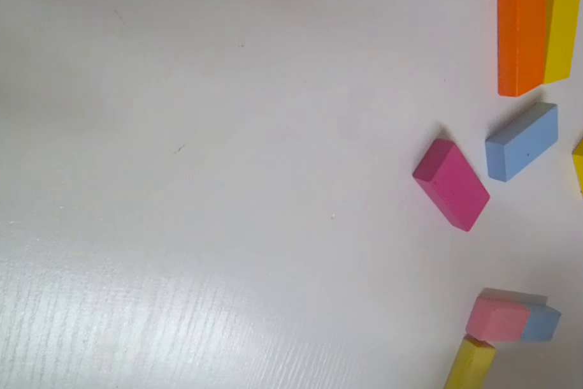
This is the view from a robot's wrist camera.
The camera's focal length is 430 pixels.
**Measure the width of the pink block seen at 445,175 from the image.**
3 centimetres

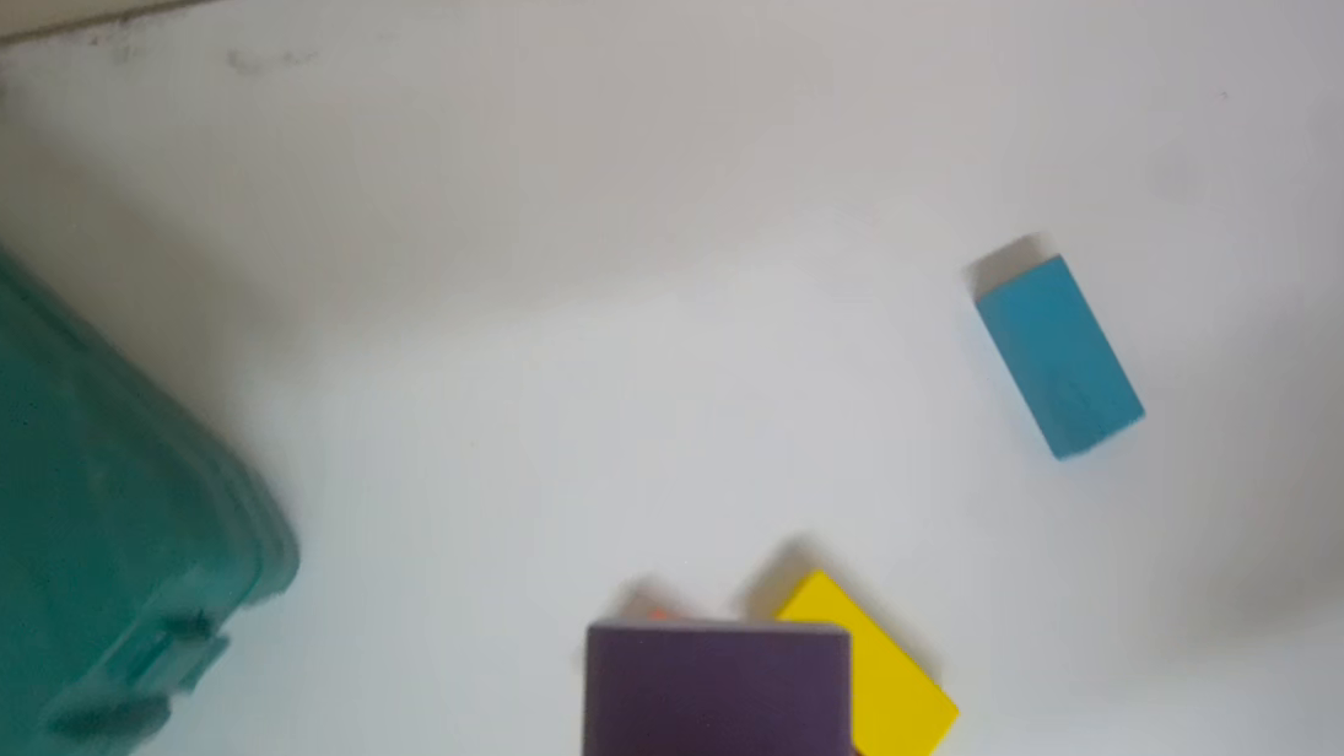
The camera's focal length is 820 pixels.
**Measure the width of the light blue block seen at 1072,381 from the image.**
3 centimetres

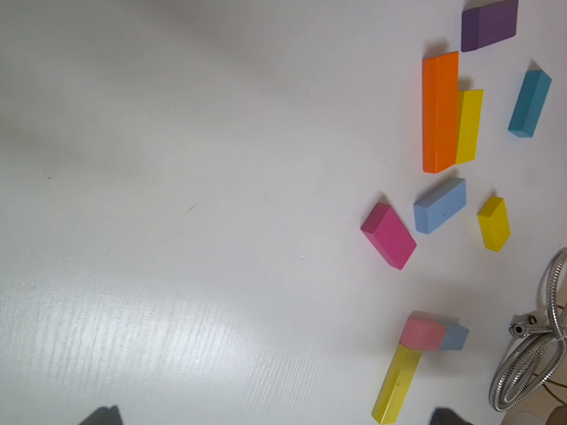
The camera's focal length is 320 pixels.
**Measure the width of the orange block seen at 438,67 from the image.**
3 centimetres

